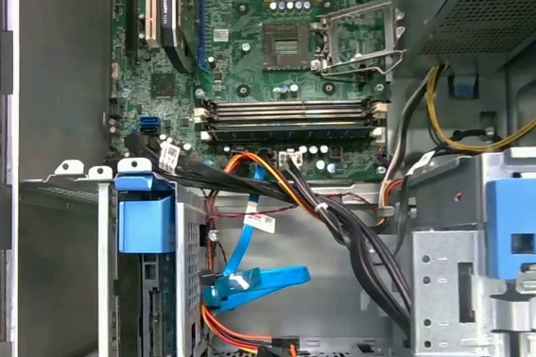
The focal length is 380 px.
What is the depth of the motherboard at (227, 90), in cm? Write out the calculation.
Actual size: about 24.4 cm
Edge pixels: (112, 90), (389, 90)
Size in the image = 389 - 112 = 277 px
Depth = focal length * actual size / size in the image = 380 * 24.4 / 277 = 33.5 cm
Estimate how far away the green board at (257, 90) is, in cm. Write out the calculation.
Actual size: about 24.3 cm
Edge pixels: (112, 90), (388, 90)
Size in the image = 388 - 112 = 276 px
Depth = focal length * actual size / size in the image = 380 * 24.3 / 276 = 33.5 cm
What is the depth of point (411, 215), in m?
0.266
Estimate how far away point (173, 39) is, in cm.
26.6
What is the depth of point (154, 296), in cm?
19.2
